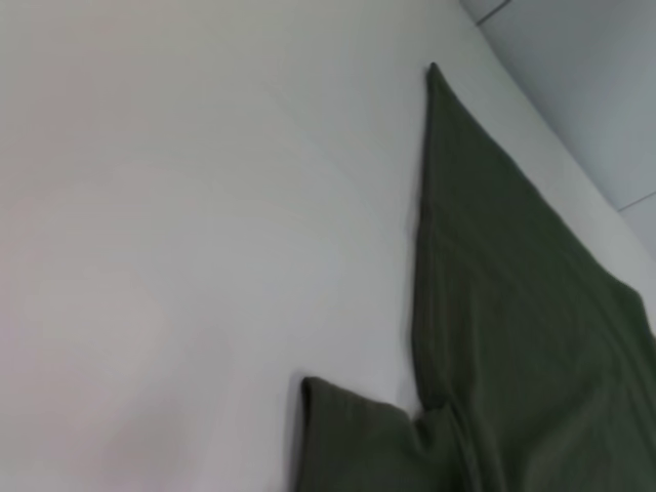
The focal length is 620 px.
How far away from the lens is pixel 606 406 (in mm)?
548

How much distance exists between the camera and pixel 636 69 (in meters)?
0.90

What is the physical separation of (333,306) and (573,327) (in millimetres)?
354

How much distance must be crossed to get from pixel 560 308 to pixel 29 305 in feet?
1.65

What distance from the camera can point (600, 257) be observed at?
0.80 metres

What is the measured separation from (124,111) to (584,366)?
1.499ft

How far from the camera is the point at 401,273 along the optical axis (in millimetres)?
394

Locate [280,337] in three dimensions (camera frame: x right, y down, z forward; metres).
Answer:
(-0.018, 0.039, 0.279)

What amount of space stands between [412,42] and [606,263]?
395mm

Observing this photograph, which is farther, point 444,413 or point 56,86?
point 444,413

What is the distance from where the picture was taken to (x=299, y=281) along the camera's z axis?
0.31 meters

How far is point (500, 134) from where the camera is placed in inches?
28.79

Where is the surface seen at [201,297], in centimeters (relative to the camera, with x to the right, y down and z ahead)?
(-4.9, 2.0, 25.4)

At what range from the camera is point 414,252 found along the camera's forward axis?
0.42 meters

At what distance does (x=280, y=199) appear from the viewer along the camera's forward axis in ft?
1.09

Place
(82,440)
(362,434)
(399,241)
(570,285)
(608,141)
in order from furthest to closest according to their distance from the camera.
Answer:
1. (608,141)
2. (570,285)
3. (399,241)
4. (362,434)
5. (82,440)

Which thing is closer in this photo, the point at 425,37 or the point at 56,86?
the point at 56,86

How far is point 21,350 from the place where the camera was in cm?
18.9

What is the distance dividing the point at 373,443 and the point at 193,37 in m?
0.23

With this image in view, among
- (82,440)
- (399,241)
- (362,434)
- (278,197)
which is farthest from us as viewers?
(399,241)

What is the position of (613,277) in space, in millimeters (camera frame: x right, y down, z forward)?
(356, 33, 768)

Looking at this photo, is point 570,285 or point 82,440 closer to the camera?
point 82,440

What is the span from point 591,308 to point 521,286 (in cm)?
16.8
